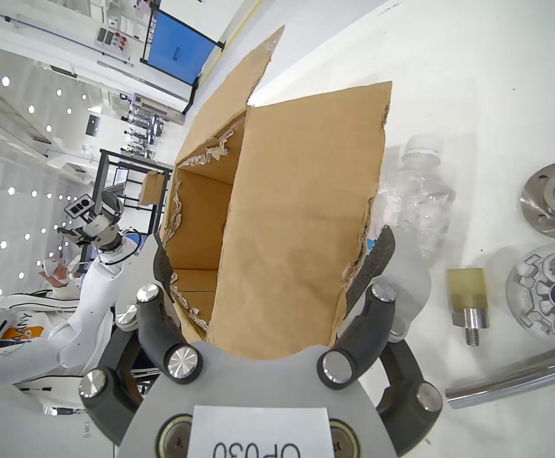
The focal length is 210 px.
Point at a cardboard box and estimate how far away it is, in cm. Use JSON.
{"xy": [153, 185], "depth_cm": 135.0}
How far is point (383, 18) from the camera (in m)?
0.263
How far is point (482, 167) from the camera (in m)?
0.165
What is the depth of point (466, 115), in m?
0.179
